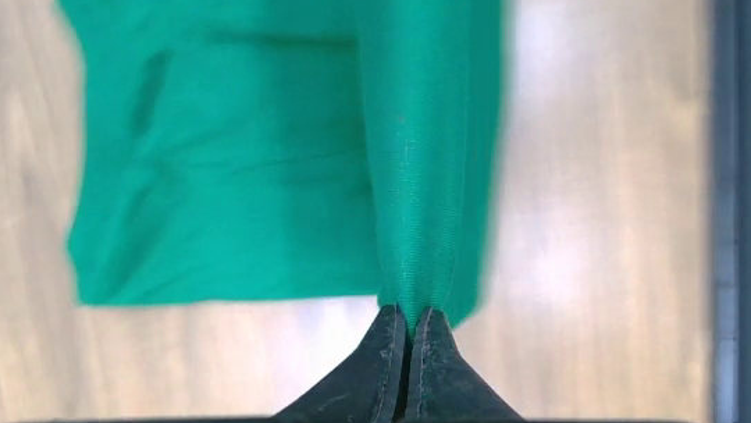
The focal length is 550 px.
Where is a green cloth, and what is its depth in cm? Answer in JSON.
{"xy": [295, 70], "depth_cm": 30.0}
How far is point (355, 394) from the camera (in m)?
0.086
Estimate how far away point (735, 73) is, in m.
0.325
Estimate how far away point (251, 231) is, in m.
0.305
